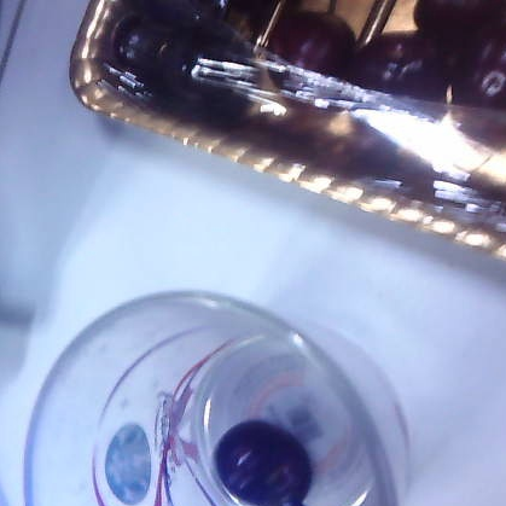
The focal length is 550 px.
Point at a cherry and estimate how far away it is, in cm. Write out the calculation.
Location: (402, 63)
Endpoints: (356, 55), (443, 70)
Size in the image = √((443 - 356)² + (70 - 55)²) = 88 px
True size ≈ 2.5 cm
Distance = focal length · true size / size in the image = 550 · 2.5 / 88 = 15.6 cm
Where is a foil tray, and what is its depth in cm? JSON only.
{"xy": [458, 217], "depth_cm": 15.1}
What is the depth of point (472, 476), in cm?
16.4
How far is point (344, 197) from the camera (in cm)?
16.4
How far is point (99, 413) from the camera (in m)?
0.222
